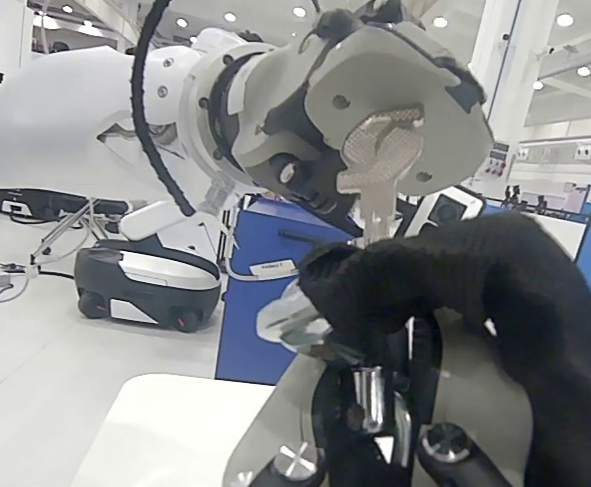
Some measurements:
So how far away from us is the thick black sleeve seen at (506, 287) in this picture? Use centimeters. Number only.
8
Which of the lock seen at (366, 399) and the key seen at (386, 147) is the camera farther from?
key
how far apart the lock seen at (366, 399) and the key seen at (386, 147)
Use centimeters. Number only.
8
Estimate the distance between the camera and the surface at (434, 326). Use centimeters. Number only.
10
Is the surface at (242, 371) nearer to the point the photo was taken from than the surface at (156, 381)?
no
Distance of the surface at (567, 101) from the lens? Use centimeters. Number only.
588
